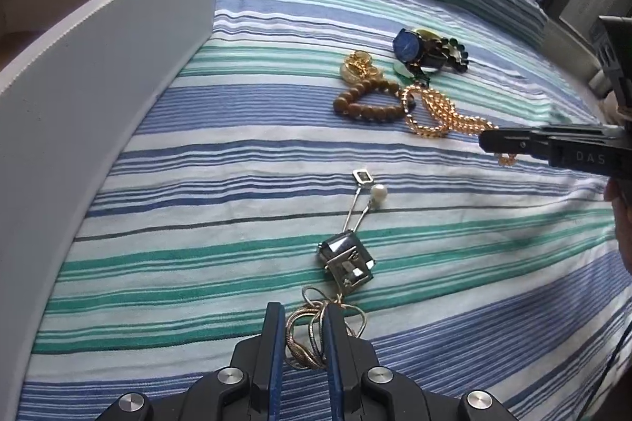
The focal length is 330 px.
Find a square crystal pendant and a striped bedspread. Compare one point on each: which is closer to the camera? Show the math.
Square crystal pendant: pixel (343, 255), depth ≈ 16.5 cm
Striped bedspread: pixel (501, 286), depth ≈ 19.9 cm
Depths: 16.5 < 19.9
Answer: square crystal pendant
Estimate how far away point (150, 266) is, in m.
0.154
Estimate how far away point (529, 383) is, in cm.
16.5
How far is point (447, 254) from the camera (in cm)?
20.2
